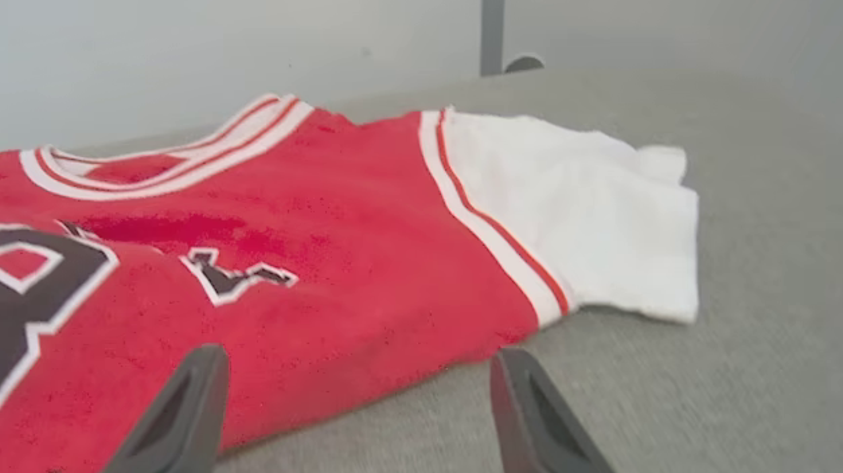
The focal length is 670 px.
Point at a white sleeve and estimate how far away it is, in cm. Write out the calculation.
Pixel: (588, 199)
Opposite edges: (465, 201), (696, 232)
Span in the image = √((696 - 465)² + (232 - 201)²) = 233 px
Actual span ≈ 8.8 cm
Depth = focal length · actual span / span in the image = 670 · 8.8 / 233 = 25.3 cm
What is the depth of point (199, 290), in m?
0.200
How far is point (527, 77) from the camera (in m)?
0.437
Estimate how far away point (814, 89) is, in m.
0.669
